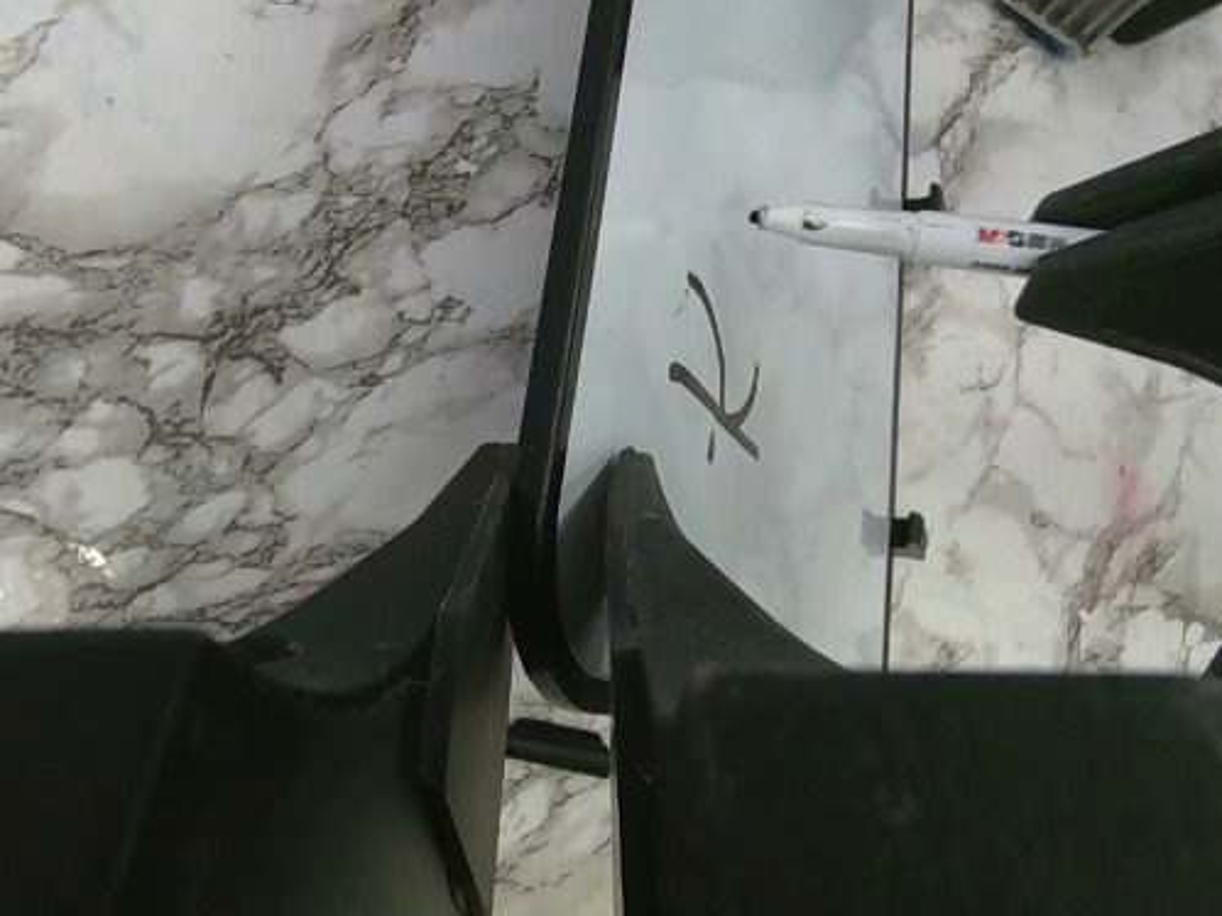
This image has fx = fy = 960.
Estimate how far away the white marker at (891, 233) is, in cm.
18.1
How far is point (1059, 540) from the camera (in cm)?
46.4
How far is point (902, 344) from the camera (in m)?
0.45
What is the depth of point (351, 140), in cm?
35.5
